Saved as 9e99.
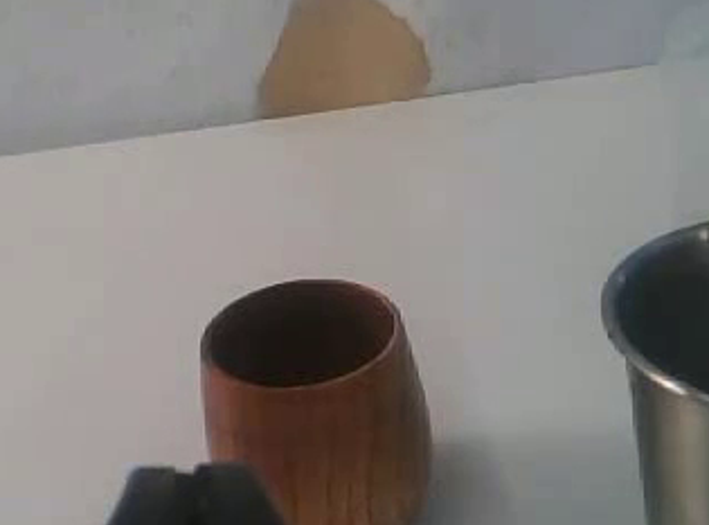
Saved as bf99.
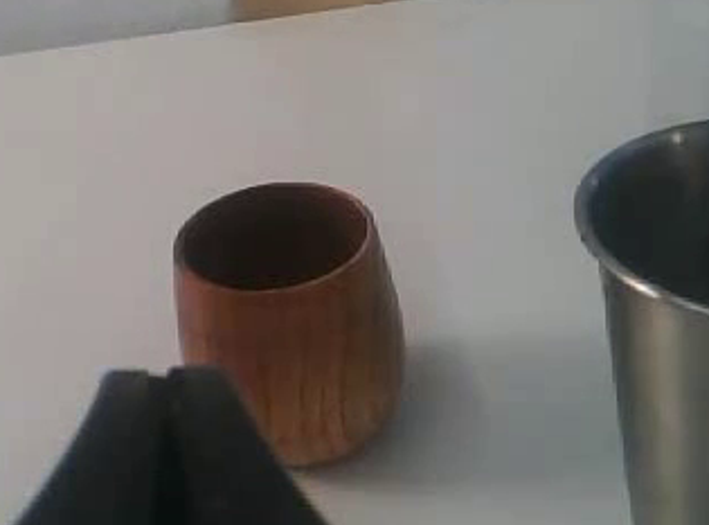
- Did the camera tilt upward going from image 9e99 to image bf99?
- No.
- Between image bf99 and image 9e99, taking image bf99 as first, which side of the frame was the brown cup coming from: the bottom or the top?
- The top.
